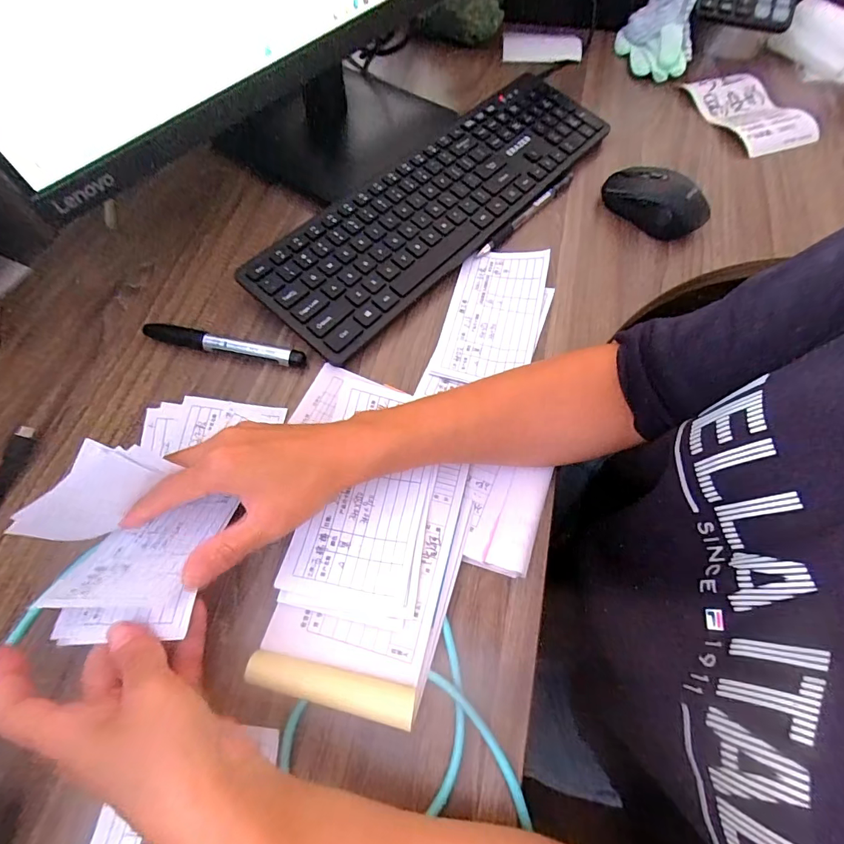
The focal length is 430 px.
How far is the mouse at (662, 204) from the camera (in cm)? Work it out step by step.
Edge pixels: (614, 172), (700, 227)
Real span across the line of sight ≈ 10.2 cm
Apparent span = √((700 - 614)² + (227 - 172)²) = 102 px
Depth = focal length × real span / apparent span = 430 × 10.2 / 102 = 43.0 cm
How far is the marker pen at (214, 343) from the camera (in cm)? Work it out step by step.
Edge pixels: (142, 328), (306, 363)
Real span across the line of sight ≈ 13.6 cm
Apparent span = √((306 - 142)² + (363 - 328)²) = 168 px
Depth = focal length × real span / apparent span = 430 × 13.6 / 168 = 34.8 cm
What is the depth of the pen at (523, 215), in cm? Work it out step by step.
Edge pixels: (479, 256), (573, 175)
Real span across the line of sight ≈ 12.5 cm
Apparent span = √((573 - 479)² + (256 - 175)²) = 124 px
Depth = focal length × real span / apparent span = 430 × 12.5 / 124 = 43.3 cm
